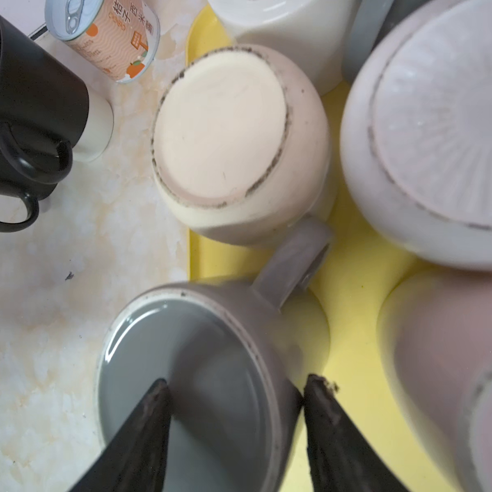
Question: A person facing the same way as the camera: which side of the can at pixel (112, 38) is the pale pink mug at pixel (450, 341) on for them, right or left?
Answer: right

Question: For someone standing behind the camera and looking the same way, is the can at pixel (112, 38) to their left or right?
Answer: left

